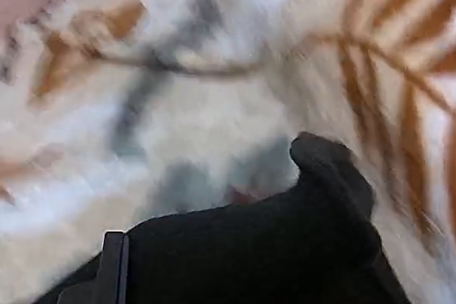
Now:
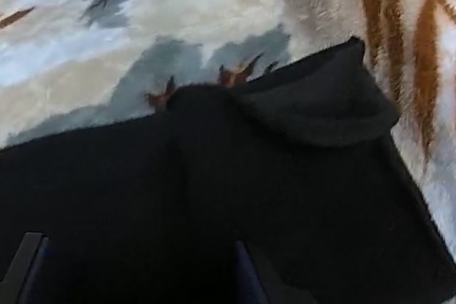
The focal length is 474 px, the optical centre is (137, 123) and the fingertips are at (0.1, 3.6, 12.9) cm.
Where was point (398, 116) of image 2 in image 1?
[396, 215]
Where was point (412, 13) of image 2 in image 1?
[392, 105]
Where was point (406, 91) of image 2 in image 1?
[399, 187]
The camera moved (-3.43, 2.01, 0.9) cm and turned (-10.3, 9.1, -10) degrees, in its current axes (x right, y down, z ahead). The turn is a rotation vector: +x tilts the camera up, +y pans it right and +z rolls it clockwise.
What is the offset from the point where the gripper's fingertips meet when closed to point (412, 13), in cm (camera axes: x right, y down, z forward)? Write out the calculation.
Same point in image 1: (392, 105)
Lens distortion: too large to triangulate
Depth ≈ 15.0 cm
Right of the camera ≈ 10.1 cm
Down from the camera ≈ -4.0 cm
From the fingertips = (right, down, depth) - fingertips = (10.1, -4.0, 15.0) - (0.1, 3.6, 12.9) = (10.0, -7.6, 2.1) cm
Between the fingers? no
